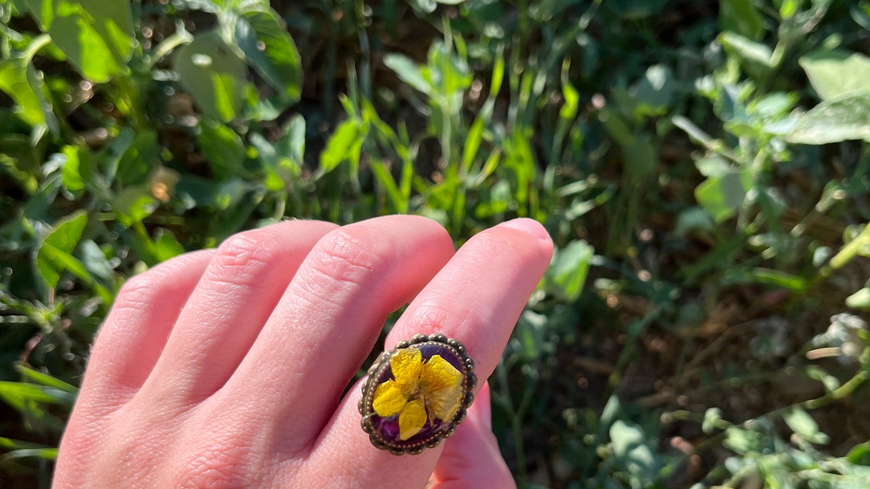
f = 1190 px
The distance from the camera to the resin ring @ (417,395) is 8.8 inches.
The picture puts the point at (424,341) at a depth of 9.0 inches.
The resin cabochon sits 8.8 inches from the camera.
The point at (165,416) lies at roughly 9.8 inches from the camera.
The camera's distance to the point at (495,252) comes out to 9.7 inches.
From the look of it, the point at (141,353) is 10.4 inches from the camera.
